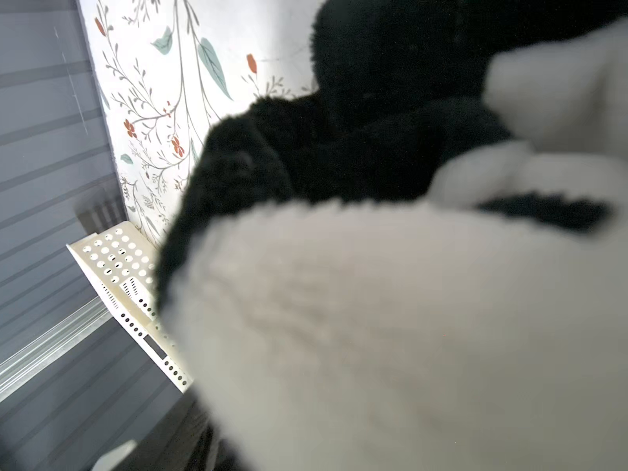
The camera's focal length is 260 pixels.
Give me the direct distance from pixel (548, 51) to pixel (148, 47).
a: 22.2 centimetres
b: 5.6 centimetres
c: 11.1 centimetres
d: 44.2 centimetres
Answer: a
Estimate the true distance between pixel (167, 134) and pixel (15, 446).
a: 64.4 centimetres
b: 130.6 centimetres
Answer: a
For this image, determine the depth of pixel (48, 295).
a: 21.2 centimetres
b: 10.1 centimetres
c: 44.6 centimetres
Answer: c
Tell me which of pixel (148, 47) and pixel (23, 232) is more distant from the lens.
a: pixel (148, 47)
b: pixel (23, 232)
Answer: b
distance from camera to pixel (167, 134)?
a: 22.3 centimetres
b: 46.5 centimetres
Answer: a
